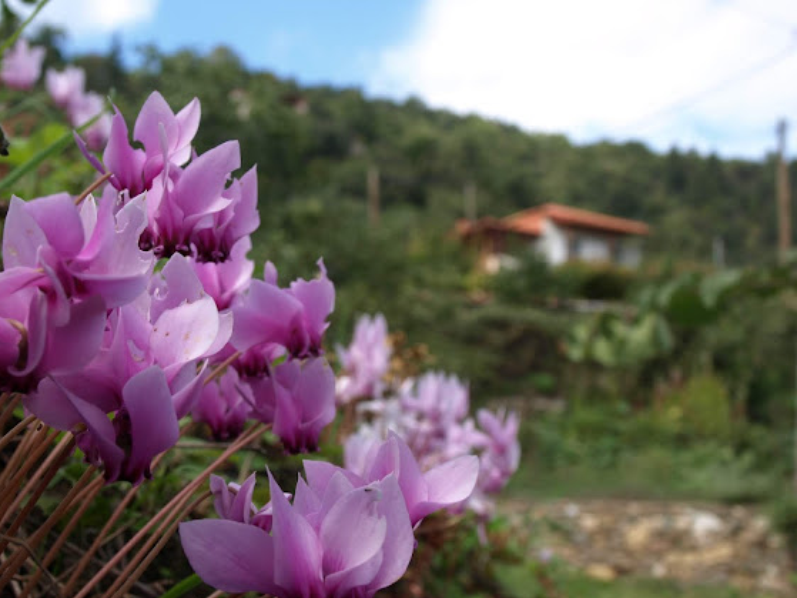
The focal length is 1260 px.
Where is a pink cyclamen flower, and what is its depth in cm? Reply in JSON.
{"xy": [311, 547], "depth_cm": 22.1}
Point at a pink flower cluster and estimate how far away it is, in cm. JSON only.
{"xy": [141, 313], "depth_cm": 22.2}
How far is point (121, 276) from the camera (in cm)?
22.0
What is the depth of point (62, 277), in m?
0.22
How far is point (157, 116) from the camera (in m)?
0.23
